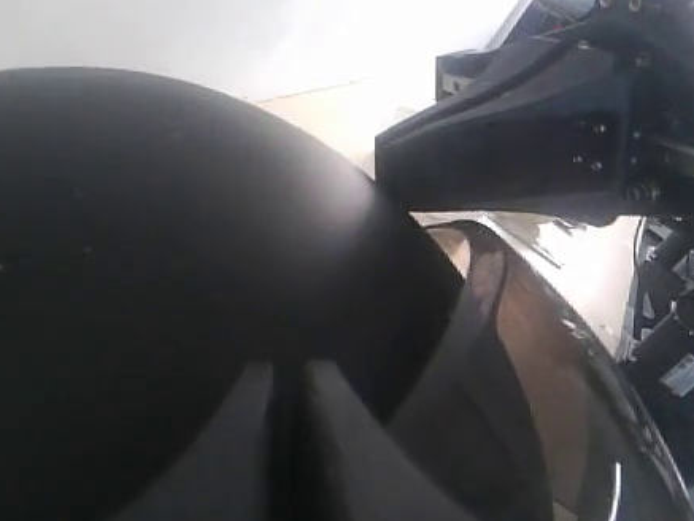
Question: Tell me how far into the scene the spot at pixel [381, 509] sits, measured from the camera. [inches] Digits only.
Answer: 3.0

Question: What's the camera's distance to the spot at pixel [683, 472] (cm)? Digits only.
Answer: 107.1

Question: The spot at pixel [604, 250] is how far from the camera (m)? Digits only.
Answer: 1.507

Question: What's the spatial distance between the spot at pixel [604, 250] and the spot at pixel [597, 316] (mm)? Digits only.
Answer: 281

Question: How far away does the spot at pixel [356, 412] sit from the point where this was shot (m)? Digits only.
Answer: 0.100

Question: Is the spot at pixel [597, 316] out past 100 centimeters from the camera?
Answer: Yes.

